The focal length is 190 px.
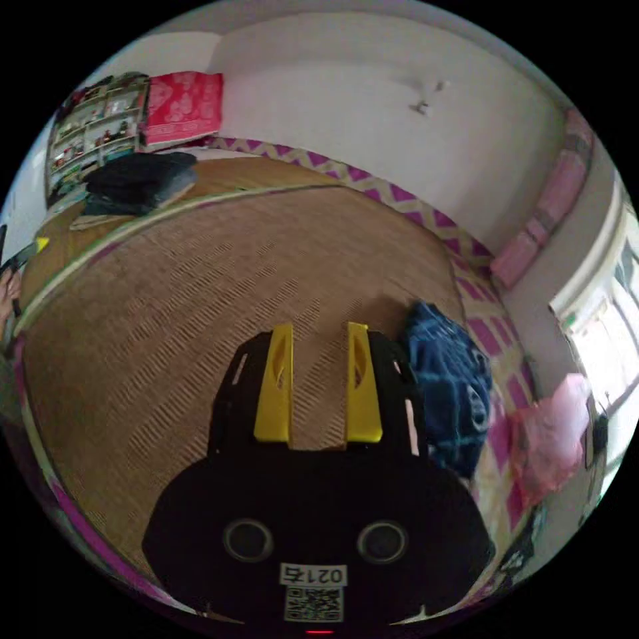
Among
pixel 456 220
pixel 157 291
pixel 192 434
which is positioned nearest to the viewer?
pixel 192 434

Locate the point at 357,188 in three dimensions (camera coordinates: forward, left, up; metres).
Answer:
(1.486, -0.337, 1.294)

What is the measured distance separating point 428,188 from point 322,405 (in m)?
1.863

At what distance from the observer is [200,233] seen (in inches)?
17.07

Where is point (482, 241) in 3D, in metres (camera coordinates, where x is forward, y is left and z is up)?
(1.212, -1.431, 0.745)

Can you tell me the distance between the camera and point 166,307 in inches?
11.07

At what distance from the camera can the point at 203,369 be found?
0.249 m

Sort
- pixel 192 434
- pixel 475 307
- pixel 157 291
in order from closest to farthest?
pixel 192 434, pixel 157 291, pixel 475 307

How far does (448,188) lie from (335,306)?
5.579ft

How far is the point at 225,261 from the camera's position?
1.309 feet

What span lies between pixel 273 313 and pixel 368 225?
0.763 metres

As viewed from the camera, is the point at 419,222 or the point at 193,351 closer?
the point at 193,351

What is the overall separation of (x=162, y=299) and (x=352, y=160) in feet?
6.334

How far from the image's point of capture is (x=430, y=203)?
1.283 meters

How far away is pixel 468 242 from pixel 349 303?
1.662 meters

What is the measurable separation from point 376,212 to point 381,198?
0.573 metres

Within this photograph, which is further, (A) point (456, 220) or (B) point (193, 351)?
(A) point (456, 220)

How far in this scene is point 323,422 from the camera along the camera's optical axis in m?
0.261

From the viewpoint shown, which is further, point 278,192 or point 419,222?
point 419,222

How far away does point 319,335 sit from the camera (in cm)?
35.7

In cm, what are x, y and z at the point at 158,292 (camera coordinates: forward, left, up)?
(29.0, 33.3, 6.5)

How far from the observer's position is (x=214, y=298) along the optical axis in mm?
329

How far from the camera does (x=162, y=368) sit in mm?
222
